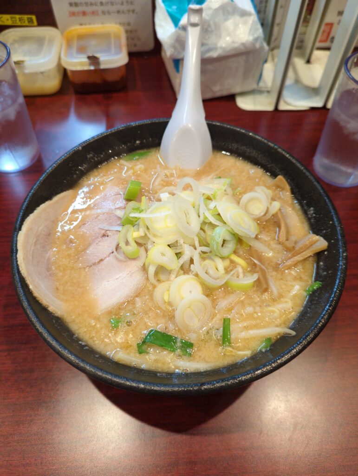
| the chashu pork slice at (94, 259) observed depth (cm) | 30 |
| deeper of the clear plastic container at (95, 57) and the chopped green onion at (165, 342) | clear plastic container |
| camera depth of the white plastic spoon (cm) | 34 |
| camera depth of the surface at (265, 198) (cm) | 31 |
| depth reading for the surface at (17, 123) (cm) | 36 |
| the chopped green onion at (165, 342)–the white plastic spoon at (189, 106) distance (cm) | 18 |
